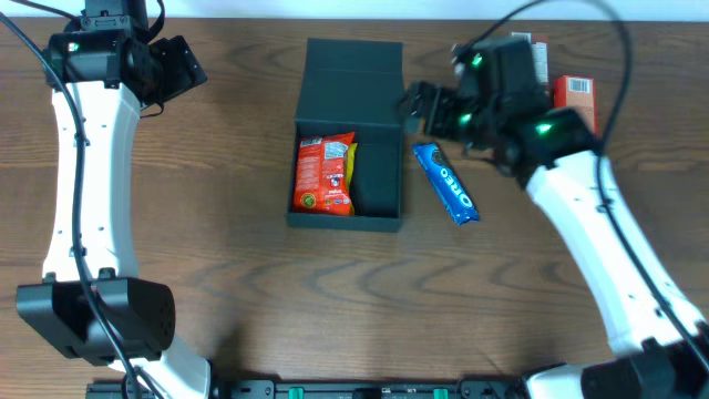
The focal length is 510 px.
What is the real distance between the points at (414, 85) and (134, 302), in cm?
41.0
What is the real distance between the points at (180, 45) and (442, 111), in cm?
35.6
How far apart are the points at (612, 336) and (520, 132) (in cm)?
20.1
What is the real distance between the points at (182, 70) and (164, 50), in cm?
3.2
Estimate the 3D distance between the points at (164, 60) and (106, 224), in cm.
29.5
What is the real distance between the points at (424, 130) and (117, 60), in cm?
35.6
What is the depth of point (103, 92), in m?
0.453
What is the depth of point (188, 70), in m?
0.670
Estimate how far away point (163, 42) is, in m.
0.642
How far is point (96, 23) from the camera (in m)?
0.516
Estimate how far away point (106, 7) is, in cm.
51.4
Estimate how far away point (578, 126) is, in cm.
48.9
